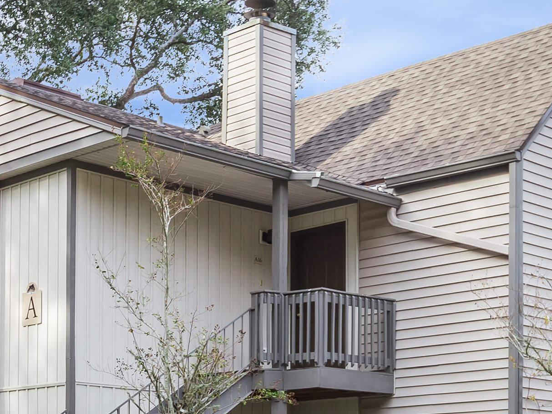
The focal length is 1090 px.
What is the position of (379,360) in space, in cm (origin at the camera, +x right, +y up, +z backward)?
(132, -198, -1410)

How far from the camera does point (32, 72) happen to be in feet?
95.6

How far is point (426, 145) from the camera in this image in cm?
1516

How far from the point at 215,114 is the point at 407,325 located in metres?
17.8

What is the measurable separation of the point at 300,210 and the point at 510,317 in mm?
3645

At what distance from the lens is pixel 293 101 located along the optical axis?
52.1 ft

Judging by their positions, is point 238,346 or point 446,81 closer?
point 238,346

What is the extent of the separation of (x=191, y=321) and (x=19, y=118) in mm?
3298

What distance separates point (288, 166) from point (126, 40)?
17322mm

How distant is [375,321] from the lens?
1419 cm

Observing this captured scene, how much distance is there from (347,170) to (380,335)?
2.66 metres

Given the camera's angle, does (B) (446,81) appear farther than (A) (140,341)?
Yes

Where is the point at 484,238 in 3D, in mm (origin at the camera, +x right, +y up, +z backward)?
(2564, -396, -13731)

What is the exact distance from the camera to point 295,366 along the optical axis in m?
13.4

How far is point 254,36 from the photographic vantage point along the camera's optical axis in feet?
51.4

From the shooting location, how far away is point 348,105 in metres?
18.5

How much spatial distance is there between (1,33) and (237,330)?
56.1 feet

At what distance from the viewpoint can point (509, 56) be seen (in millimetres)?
16665

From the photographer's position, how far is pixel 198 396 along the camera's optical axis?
37.1 feet

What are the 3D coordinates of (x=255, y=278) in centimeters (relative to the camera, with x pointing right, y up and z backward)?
(-28, -100, -1532)
